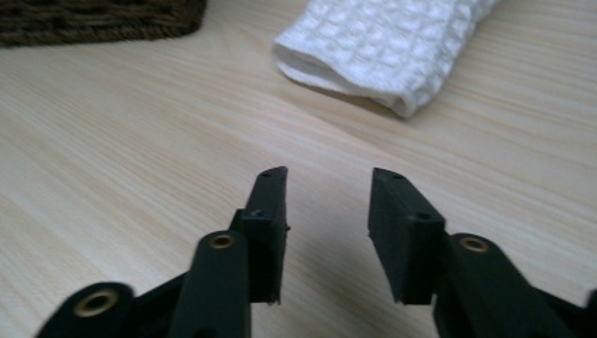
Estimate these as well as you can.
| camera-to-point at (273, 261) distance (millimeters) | 72 |
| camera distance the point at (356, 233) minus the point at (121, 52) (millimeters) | -69 |
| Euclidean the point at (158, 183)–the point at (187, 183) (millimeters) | 14 |
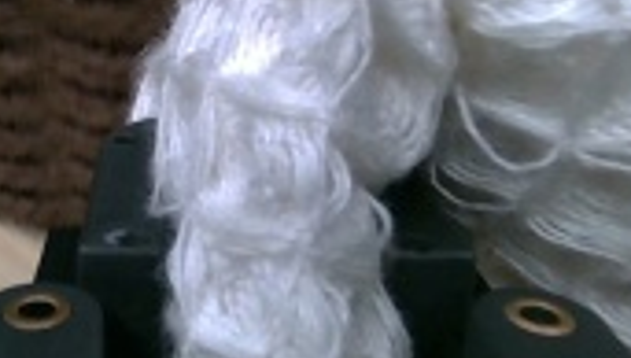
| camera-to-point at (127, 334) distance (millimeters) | 78 |
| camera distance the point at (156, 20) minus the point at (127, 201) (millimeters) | 49 |
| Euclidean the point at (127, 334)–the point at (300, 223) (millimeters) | 22 |
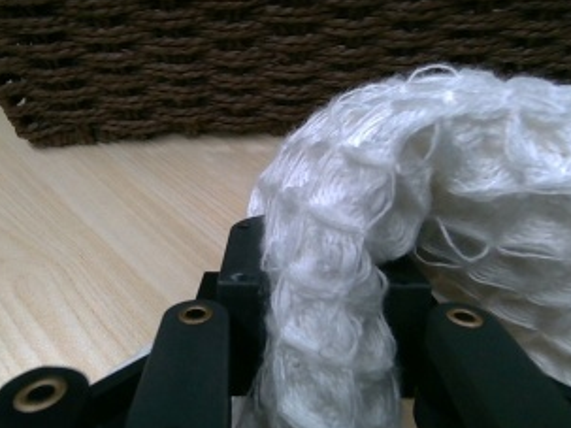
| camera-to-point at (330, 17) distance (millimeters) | 175 |
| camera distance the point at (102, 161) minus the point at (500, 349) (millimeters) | 141 |
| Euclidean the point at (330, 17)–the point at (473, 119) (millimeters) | 118 |
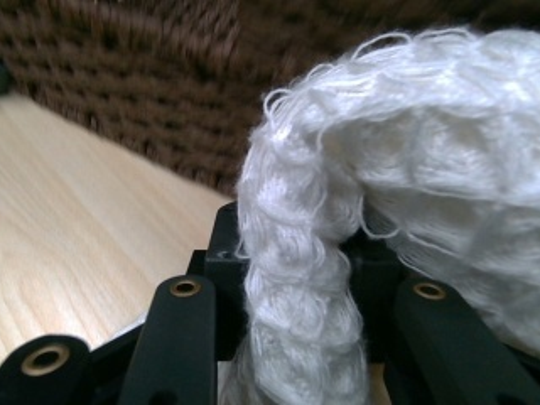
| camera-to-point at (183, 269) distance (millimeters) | 142 |
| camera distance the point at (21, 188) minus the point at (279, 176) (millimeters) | 87 |
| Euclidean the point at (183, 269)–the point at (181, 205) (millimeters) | 30 |
